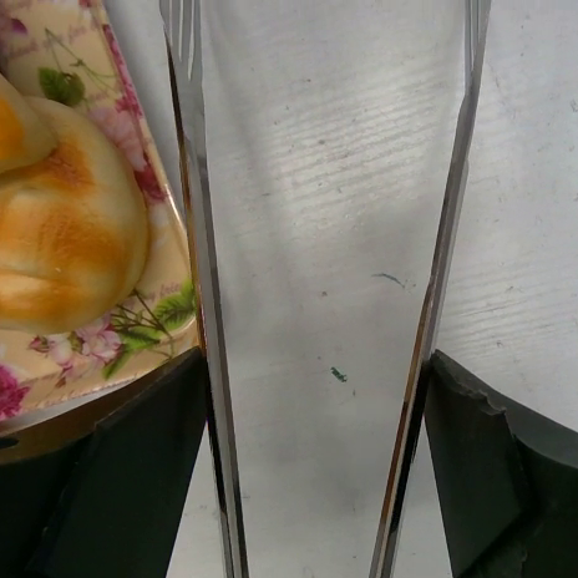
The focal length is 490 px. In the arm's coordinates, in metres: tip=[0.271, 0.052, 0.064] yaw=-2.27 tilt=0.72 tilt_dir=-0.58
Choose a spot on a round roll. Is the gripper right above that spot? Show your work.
Round roll: pixel (44, 242)
Spot straight below the gripper: (334, 325)
Gap right in the picture ≈ -0.086 m
Gap up in the picture ≈ 0.035 m
Picture right, in the arm's axes = (cos(yaw), sin(yaw)) = (cos(-2.27), sin(-2.27)) = (-0.644, -0.765)
Picture up, in the arm's axes = (-sin(yaw), cos(yaw)) = (0.765, -0.644)
Move = gap right × picture right + gap up × picture up = -0.086 × (-0.644, -0.765) + 0.035 × (0.765, -0.644) = (0.082, 0.043) m
New position = tip + move = (0.271, 0.052) + (0.082, 0.043) = (0.353, 0.095) m
Distance to move = √(0.082² + 0.043²) = 0.093 m
Lined up (within 0.02 m)? 0.093 ≥ 0.02, so no
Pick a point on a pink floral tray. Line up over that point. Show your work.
Pink floral tray: pixel (55, 44)
Spot straight below the gripper: (334, 325)
Gap right in the picture ≈ -0.106 m
Gap up in the picture ≈ 0.107 m
Picture right, in the arm's axes = (cos(yaw), sin(yaw)) = (cos(-2.27), sin(-2.27)) = (-0.644, -0.765)
Picture up, in the arm's axes = (-sin(yaw), cos(yaw)) = (0.765, -0.644)
Move = gap right × picture right + gap up × picture up = -0.106 × (-0.644, -0.765) + 0.107 × (0.765, -0.644) = (0.150, 0.012) m
New position = tip + move = (0.271, 0.052) + (0.150, 0.012) = (0.421, 0.064) m
Distance to move = √(0.150² + 0.012²) = 0.150 m
Already lined up (within 0.02 m)? 0.150 ≥ 0.02, so no
